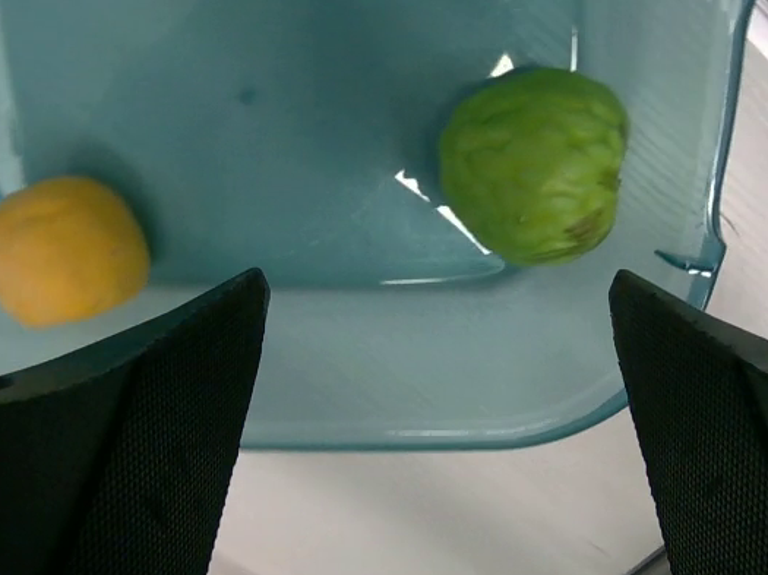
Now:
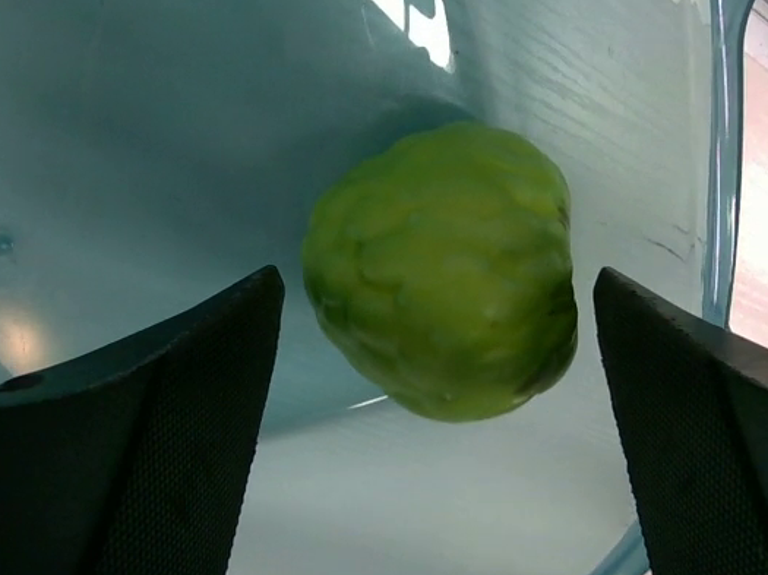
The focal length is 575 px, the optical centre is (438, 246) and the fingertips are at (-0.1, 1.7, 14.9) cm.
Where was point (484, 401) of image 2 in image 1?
[546, 229]
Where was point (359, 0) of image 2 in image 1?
out of view
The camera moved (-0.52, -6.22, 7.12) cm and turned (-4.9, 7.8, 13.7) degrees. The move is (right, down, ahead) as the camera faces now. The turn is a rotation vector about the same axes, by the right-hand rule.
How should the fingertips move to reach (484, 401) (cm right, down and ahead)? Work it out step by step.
In image 1: (546, 229)
Lens distortion: small
With the camera's turn undone = (546, 229) rotated by (4.9, -7.8, -13.7) degrees = (455, 165)
Shift in y = 165 - 401 = -236 px
Pixels from centre = 165 - 246 = -81 px
Depth = (focal length * move down - pixels from centre * move ahead) / shift = (575 * (-6.22) - (-81) * 7.12) / (-236) = (-3576.5 - (-576.72)) / (-236) = -2999.78 / (-236) = 12.7 cm
Right of the camera = (x - centre x) * depth / focal length = (484 - 438) * 12.7 / 575 = 1.0 cm
Down from the camera = (y - centre y) * depth / focal length = (401 - 246) * 12.7 / 575 = 3.4 cm
Offset = (right, down, depth) - fingertips = (1.0, 3.4, 12.7) - (-0.1, 1.7, 14.9) = (1.1, 1.7, -2.2) cm
If I closed now, would that point be between the fingertips? maybe
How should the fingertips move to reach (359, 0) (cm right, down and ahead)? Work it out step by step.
In image 1: out of view, so can't triangulate
Depth ≈ 16.3 cm
Right of the camera = (x - centre x) * depth / focal length = (359 - 438) * 16.3 / 575 = -2.2 cm
Down from the camera = (y - centre y) * depth / focal length = (0 - 246) * 16.3 / 575 = -7.0 cm
Offset = (right, down, depth) - fingertips = (-2.2, -7.0, 16.3) - (-0.1, 1.7, 14.9) = (-2.1, -8.7, 1.4) cm
If I closed now, would that point be between the fingertips? no
